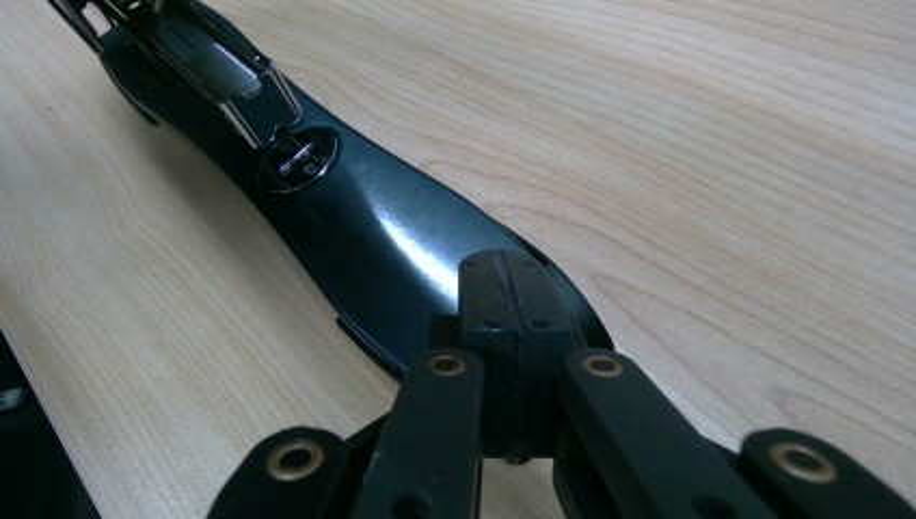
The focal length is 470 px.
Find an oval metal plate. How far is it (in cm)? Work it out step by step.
Position in the image: (303, 156)
Opposite edges: (259, 178), (336, 140)
Apparent size = √((336 − 259)² + (178 − 140)²) = 86 px
Actual size ≈ 2.7 cm
Depth = focal length × actual size / apparent size = 470 × 2.7 / 86 = 14.8 cm
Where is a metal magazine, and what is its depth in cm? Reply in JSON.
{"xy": [214, 65], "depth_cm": 12.9}
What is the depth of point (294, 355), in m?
0.134
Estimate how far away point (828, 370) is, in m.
0.109
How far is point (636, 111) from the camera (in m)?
0.153
